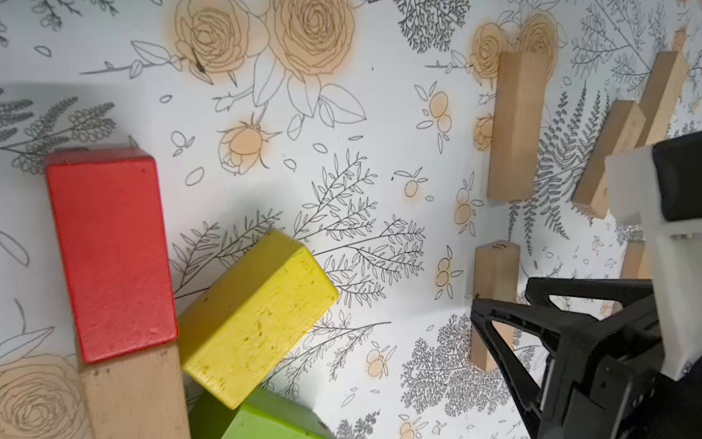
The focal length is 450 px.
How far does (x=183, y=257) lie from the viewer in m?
0.176

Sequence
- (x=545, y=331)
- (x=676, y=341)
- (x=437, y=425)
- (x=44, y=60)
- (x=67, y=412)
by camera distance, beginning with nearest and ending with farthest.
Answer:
1. (x=44, y=60)
2. (x=67, y=412)
3. (x=676, y=341)
4. (x=545, y=331)
5. (x=437, y=425)

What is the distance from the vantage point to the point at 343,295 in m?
0.222

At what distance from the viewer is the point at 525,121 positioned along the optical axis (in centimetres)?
24.7

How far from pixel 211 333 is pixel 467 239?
0.160 meters

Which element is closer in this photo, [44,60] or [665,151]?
[44,60]

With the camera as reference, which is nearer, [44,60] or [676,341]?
[44,60]

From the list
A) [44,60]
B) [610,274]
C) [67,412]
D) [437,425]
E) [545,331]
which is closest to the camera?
[44,60]

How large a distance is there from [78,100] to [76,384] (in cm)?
9.5

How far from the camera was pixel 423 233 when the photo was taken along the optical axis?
0.797 ft

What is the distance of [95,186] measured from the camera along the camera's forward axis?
0.426ft

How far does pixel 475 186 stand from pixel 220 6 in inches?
6.27

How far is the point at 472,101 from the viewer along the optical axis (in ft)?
0.794

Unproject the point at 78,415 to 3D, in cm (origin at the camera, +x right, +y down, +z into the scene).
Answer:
(-10.1, 6.9, 16.5)

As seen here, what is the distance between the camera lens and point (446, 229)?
0.252 m

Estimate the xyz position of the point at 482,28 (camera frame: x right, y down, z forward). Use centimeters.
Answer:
(6.9, -9.2, 23.6)

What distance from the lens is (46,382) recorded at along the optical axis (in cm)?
15.8

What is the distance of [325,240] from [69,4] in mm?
123

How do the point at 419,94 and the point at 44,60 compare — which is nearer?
the point at 44,60

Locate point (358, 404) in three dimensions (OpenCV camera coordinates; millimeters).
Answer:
(5, 96, 242)

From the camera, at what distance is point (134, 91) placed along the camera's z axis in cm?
15.7

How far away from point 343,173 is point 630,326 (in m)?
0.155

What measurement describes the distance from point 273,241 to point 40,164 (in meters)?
0.081
